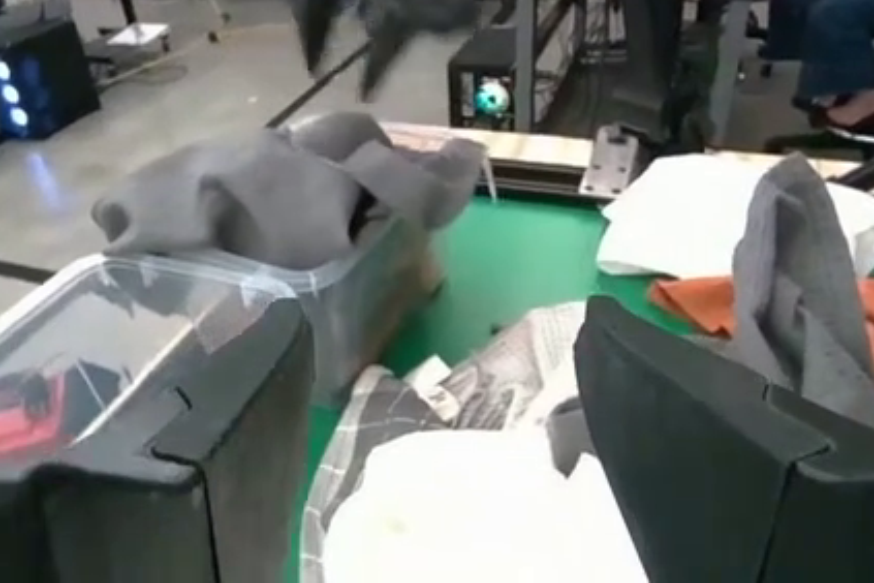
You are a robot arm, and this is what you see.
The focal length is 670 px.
Is 10 centimetres more than the distance from the fingertips to the light grey waffle towel located at <798, 342>?
no
Is 30 centimetres more than the distance from the fingertips to the dark grey towel located at <261, 197>?
no
